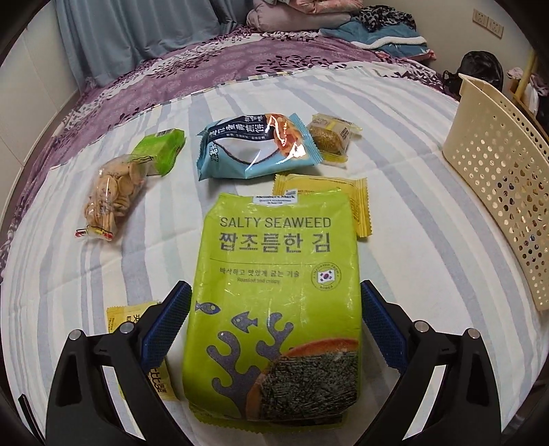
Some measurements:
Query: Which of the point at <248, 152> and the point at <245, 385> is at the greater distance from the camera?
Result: the point at <248, 152>
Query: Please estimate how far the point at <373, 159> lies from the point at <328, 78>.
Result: about 275 mm
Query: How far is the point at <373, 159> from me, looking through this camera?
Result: about 183 mm
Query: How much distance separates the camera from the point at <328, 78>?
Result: about 336 mm
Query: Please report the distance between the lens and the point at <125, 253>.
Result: about 155 mm
